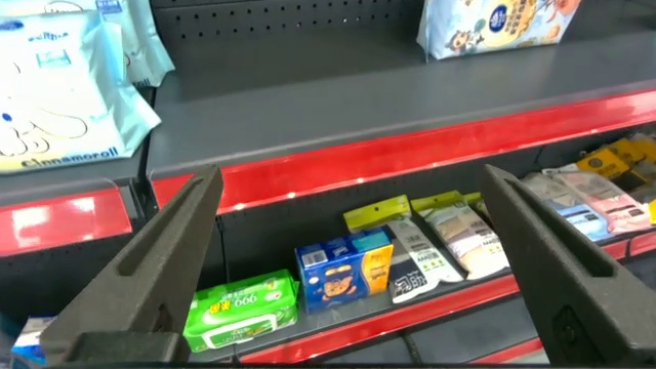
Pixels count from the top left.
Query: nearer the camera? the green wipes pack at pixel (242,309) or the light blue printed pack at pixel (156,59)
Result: light blue printed pack
